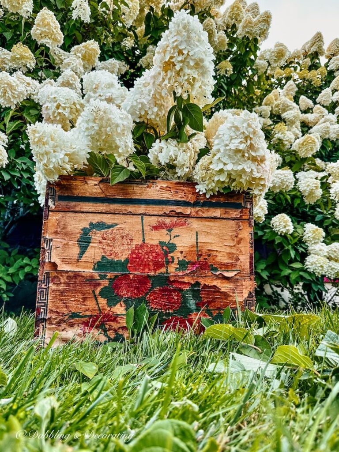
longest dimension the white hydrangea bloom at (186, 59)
17.7 cm

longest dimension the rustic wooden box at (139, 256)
41.4 cm

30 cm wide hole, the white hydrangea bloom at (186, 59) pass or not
yes

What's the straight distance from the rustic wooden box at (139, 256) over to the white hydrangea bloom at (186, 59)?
37.4 cm

